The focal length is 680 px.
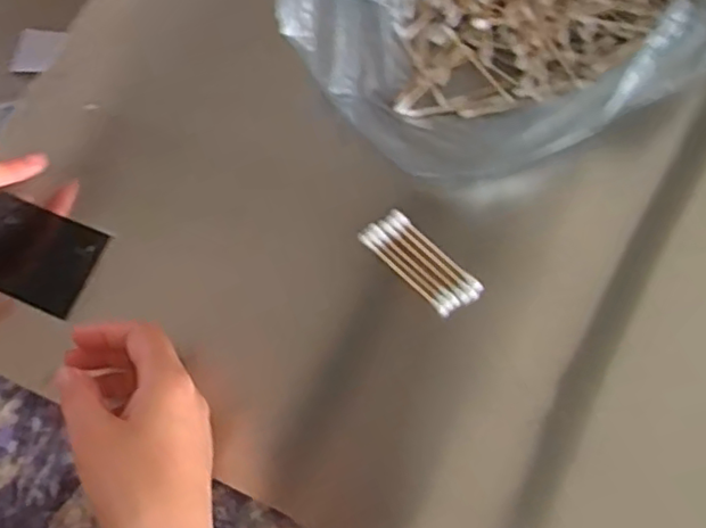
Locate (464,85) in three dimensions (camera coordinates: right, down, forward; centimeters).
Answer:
(7.7, -12.3, 47.1)

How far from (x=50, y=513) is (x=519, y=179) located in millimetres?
389

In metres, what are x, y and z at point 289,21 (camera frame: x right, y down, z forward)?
(-0.041, -0.156, 0.438)

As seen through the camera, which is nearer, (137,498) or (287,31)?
(137,498)

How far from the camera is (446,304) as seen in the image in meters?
0.423

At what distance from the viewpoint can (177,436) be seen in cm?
31.7

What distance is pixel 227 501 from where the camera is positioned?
16.97 inches

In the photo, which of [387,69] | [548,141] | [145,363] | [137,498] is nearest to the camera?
[137,498]

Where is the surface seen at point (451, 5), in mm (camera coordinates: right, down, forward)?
(69, -181, 477)

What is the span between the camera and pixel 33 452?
44.3cm

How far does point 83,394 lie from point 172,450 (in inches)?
2.42

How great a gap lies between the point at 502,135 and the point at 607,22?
113 millimetres

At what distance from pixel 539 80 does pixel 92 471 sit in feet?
1.205

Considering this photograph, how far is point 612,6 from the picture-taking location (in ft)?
1.522

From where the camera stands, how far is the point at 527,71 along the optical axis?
1.545 feet

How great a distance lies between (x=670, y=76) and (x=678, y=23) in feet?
0.110

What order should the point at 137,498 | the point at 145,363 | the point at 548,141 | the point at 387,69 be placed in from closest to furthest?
1. the point at 137,498
2. the point at 145,363
3. the point at 548,141
4. the point at 387,69

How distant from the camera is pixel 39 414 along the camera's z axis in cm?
45.0

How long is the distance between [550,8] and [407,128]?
0.129m

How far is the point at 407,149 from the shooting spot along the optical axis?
451mm

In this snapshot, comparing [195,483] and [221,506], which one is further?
[221,506]

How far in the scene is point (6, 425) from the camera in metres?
0.441

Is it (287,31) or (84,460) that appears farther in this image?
(287,31)
